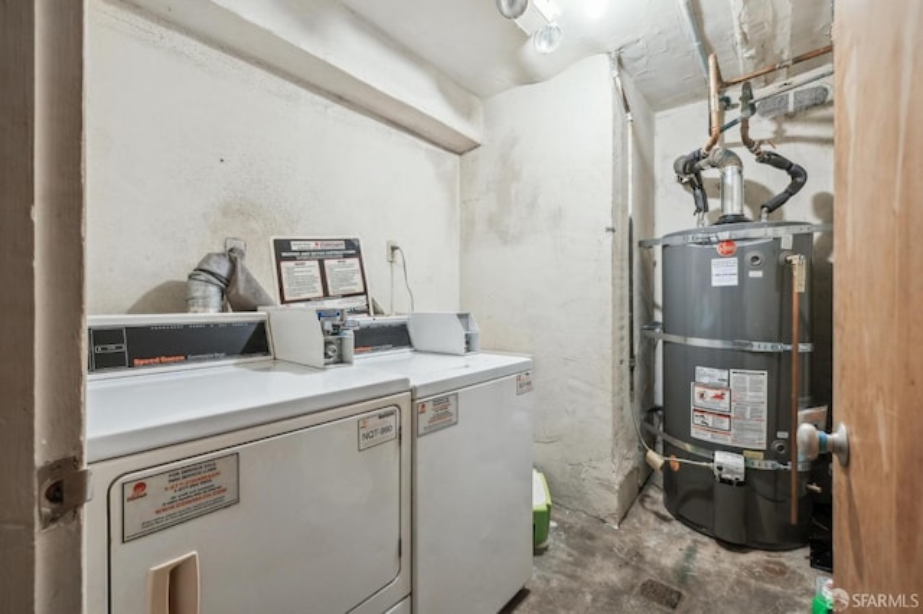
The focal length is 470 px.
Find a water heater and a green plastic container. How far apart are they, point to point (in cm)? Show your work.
Water heater: at (736, 378), depth ≈ 196.8 cm
Green plastic container: at (540, 510), depth ≈ 192.7 cm
Difference in the image plane ≈ 99.6 cm
Depth difference = 196.8 − 192.7 = 4.1 cm
Straight-line distance = √(difference in the image plane² + depth difference²) = √(99.6² + 4.1²) = 99.7 cm
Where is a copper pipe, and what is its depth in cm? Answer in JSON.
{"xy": [795, 378], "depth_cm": 185.2}
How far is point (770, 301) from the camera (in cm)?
193.2
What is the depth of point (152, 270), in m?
1.60
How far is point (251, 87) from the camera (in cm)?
181.0
